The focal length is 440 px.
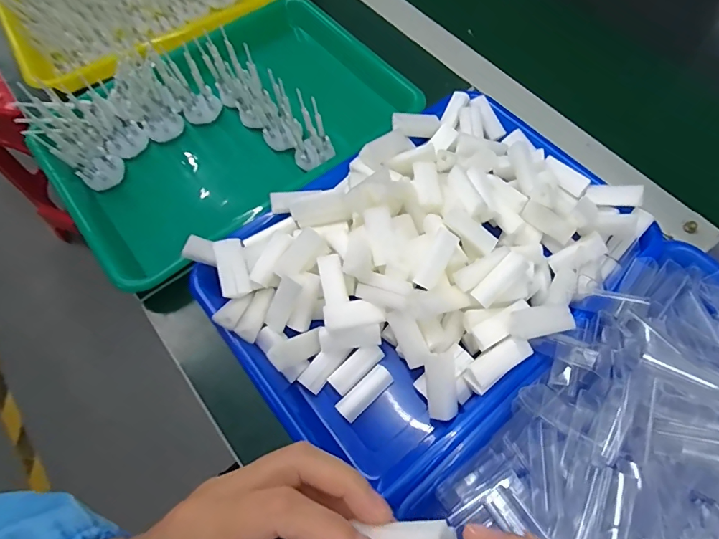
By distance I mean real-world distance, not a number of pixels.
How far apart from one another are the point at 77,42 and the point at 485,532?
2.022 feet

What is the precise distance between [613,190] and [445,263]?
6.52 inches

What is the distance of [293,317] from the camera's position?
0.35 metres

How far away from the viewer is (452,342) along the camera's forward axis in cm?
32.7

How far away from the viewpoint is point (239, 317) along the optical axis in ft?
1.14

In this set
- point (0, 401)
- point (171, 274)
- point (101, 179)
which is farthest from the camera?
point (0, 401)

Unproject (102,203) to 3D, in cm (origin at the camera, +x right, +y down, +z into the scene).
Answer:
(-24.1, -6.1, 45.6)

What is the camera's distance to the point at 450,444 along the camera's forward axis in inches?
11.54

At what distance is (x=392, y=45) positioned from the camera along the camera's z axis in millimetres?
652

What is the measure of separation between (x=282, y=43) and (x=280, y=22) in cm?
2.3

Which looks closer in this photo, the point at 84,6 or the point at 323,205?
the point at 323,205

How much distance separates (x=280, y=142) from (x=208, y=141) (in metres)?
0.09

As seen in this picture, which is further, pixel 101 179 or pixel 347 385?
pixel 101 179

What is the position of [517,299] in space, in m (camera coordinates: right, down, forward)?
(0.117, 0.023, 0.311)

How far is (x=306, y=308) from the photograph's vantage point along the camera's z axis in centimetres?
35.1

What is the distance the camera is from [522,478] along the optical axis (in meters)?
0.28

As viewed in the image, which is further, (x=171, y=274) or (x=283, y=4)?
(x=283, y=4)

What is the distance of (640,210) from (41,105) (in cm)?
54.3

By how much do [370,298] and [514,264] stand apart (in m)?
0.11

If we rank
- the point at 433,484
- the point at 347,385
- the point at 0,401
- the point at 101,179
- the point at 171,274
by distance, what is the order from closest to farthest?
the point at 433,484 → the point at 347,385 → the point at 171,274 → the point at 101,179 → the point at 0,401

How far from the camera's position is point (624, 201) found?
346 millimetres

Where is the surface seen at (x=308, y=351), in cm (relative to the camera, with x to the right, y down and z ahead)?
(-3.6, 6.4, 34.1)

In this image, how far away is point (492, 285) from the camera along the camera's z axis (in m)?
0.31
